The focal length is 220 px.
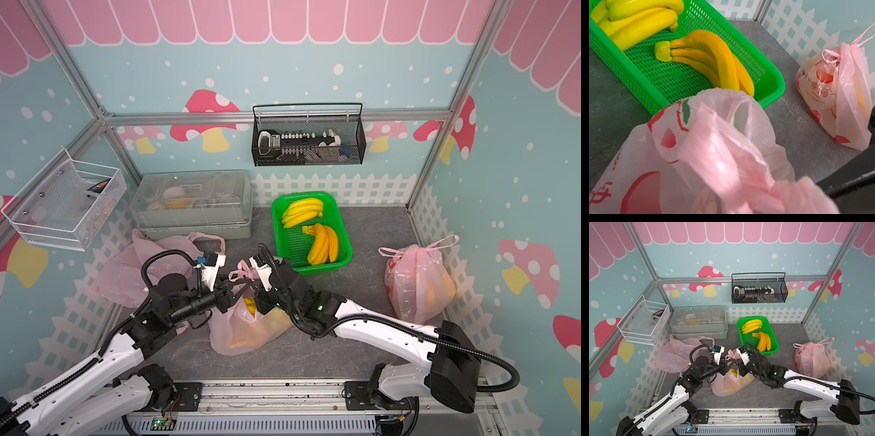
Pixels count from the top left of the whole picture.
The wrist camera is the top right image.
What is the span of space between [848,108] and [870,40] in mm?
273

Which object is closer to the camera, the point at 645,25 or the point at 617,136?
the point at 617,136

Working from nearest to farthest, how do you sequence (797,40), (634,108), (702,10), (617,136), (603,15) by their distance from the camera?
1. (617,136)
2. (634,108)
3. (603,15)
4. (702,10)
5. (797,40)

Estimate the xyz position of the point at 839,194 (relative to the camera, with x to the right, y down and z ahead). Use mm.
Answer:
(51, 39, 94)

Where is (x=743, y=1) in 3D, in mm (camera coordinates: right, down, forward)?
(48, -361, 800)

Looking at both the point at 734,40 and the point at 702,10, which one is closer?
the point at 734,40

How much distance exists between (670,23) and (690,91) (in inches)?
5.58

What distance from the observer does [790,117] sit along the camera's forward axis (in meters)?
0.532

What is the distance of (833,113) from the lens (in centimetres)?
51.6

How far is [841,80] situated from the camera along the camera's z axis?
47.9 centimetres

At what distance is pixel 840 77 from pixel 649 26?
0.418 m

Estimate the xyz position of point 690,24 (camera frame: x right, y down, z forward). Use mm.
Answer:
(-97, -190, 564)

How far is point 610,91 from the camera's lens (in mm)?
400

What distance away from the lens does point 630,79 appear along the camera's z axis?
0.373 m

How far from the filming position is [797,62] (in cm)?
75.6

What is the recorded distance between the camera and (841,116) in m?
0.500

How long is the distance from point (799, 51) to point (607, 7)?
23.86 inches

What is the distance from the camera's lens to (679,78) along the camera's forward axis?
0.474m

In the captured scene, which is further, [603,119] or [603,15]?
[603,15]

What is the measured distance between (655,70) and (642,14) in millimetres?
97

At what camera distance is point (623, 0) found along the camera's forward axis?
412 mm

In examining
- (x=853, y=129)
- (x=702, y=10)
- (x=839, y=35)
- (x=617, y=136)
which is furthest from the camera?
(x=839, y=35)

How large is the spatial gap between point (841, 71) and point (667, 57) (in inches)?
15.38
